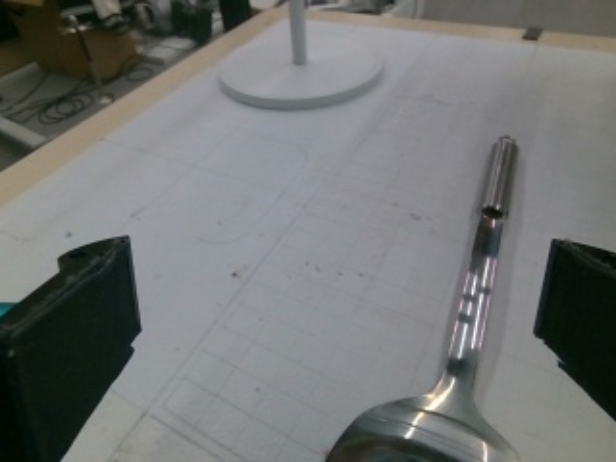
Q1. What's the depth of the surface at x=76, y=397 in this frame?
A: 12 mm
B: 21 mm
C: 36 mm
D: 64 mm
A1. D

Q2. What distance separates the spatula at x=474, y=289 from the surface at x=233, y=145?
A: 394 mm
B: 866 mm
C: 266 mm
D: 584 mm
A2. C

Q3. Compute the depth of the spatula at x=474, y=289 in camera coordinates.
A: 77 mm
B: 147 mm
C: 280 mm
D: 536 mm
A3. C

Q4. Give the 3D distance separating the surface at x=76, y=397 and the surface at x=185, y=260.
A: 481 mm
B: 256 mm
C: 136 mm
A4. B

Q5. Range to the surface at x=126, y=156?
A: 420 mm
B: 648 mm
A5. A

